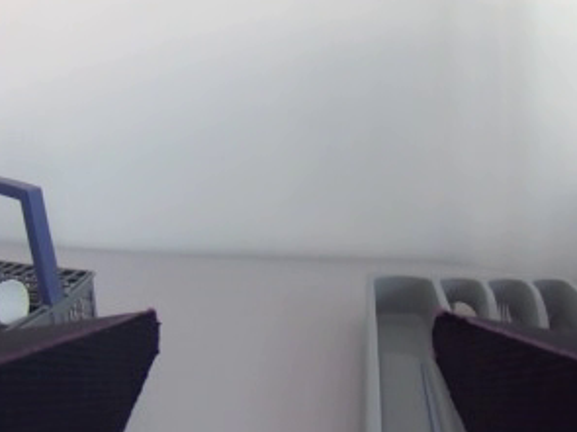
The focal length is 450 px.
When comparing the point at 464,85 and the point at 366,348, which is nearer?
the point at 366,348

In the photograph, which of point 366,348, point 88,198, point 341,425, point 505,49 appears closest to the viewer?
point 341,425

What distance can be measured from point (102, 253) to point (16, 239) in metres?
0.24

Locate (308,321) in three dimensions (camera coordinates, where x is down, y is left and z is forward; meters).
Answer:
(0.134, -0.024, 0.553)

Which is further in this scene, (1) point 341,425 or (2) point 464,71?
(2) point 464,71

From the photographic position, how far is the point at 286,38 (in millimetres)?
739

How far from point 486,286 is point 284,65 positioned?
49.5 centimetres

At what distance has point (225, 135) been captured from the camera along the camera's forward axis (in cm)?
78.3

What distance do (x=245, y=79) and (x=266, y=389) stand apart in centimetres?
54.4

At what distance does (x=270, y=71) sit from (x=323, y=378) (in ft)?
1.75

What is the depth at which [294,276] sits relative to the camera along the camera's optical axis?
716mm

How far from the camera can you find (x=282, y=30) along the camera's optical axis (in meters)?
0.74

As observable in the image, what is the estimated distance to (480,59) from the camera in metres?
0.72

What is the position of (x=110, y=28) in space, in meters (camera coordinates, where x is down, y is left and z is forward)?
(-0.356, 0.342, 0.748)

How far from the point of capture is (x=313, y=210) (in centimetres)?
80.3

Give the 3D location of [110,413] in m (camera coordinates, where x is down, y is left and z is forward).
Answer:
(0.039, 0.035, 0.077)

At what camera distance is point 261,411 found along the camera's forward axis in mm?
370

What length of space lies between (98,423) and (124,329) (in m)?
0.02

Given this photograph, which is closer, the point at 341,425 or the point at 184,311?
the point at 341,425

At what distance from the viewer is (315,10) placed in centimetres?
72.5

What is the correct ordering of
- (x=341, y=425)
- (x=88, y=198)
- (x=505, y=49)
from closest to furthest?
1. (x=341, y=425)
2. (x=505, y=49)
3. (x=88, y=198)

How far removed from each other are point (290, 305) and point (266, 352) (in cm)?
13.2

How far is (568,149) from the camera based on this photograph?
29.47 inches
